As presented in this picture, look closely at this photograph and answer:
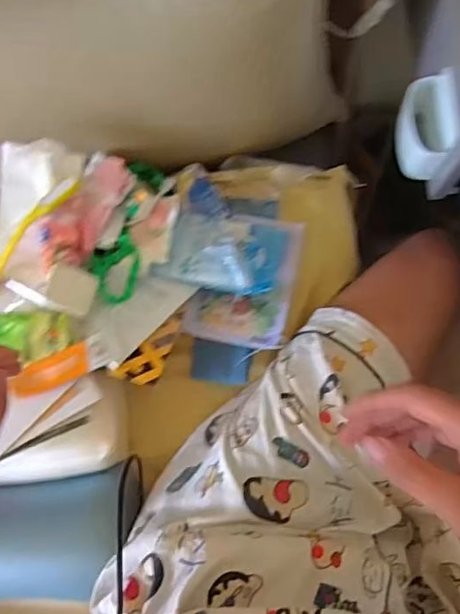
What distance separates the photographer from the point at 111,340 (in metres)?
0.54

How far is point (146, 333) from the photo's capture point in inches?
22.36

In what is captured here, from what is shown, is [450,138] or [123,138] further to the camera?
[123,138]

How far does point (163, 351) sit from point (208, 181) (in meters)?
0.20

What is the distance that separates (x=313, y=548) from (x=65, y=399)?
0.916 feet

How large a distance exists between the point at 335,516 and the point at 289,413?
107 millimetres

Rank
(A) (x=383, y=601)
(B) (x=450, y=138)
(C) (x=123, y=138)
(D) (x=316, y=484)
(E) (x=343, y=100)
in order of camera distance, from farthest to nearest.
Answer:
(E) (x=343, y=100) → (C) (x=123, y=138) → (B) (x=450, y=138) → (D) (x=316, y=484) → (A) (x=383, y=601)

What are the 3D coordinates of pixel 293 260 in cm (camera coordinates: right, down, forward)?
(7.2, -5.2, 60.6)

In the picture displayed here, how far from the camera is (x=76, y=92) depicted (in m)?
0.57

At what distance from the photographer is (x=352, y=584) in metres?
0.44

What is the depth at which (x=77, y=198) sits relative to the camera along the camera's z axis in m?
0.56

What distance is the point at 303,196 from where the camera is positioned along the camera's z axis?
0.63m

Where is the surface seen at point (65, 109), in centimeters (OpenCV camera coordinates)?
(-17.1, -20.5, 57.8)

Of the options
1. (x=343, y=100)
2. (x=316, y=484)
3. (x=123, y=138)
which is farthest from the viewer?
(x=343, y=100)

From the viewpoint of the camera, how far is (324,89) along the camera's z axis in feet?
2.20

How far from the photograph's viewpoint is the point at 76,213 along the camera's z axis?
56.3 cm

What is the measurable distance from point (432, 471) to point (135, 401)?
398 mm

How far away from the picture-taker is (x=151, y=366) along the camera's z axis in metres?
0.56

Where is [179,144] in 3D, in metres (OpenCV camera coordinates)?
(-0.058, -0.188, 0.637)

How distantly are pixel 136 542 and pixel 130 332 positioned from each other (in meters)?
0.21

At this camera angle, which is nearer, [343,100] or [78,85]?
[78,85]

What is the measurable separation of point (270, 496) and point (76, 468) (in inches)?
7.98

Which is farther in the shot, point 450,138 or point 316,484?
point 450,138
